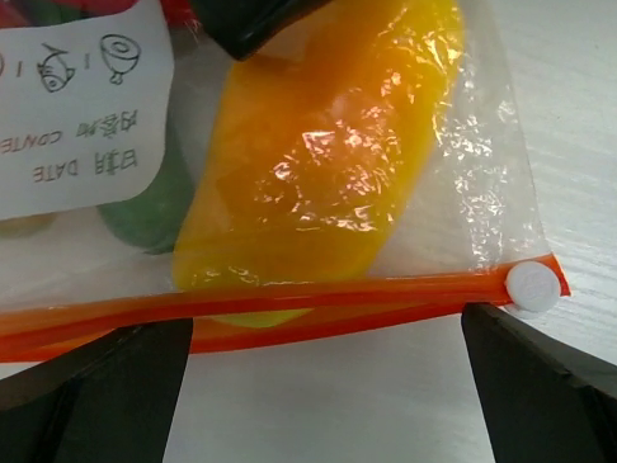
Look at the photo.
which nearer the white slider at (536, 286) or the spot at (516, 57): white slider at (536, 286)
3D dist the yellow-orange pepper at (323, 145) to the white slider at (536, 286) (centimetres): 7.9
larger camera distance the spot at (519, 306) or the spot at (610, 433): spot at (519, 306)
range to the yellow-orange pepper at (323, 145) (centimetres): 13.1
the spot at (32, 195) depth value (centimetres): 13.3
the spot at (267, 107) camera distance (centimetres): 13.3
